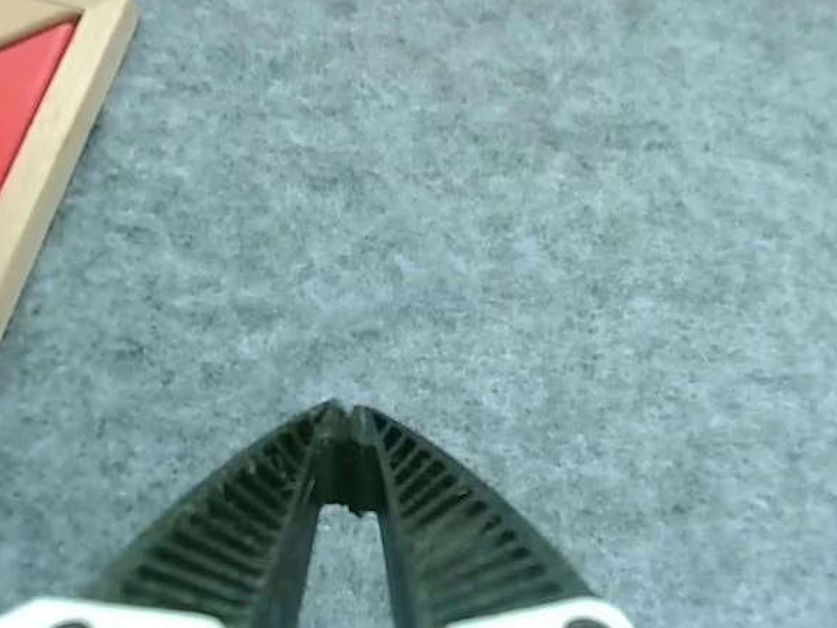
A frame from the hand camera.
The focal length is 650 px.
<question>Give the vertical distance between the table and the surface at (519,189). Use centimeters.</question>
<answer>0.0</answer>
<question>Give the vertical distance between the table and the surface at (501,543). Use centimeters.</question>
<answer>5.7</answer>
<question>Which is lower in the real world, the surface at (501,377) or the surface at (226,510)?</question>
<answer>surface at (501,377)</answer>
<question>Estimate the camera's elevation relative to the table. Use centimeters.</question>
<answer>15.0</answer>
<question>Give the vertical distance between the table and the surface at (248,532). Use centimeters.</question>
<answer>5.4</answer>
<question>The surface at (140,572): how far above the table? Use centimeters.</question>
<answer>6.0</answer>
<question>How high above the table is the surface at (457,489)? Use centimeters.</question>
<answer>4.9</answer>
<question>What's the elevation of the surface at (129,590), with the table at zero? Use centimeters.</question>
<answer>6.2</answer>
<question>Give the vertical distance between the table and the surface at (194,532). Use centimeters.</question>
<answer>5.5</answer>
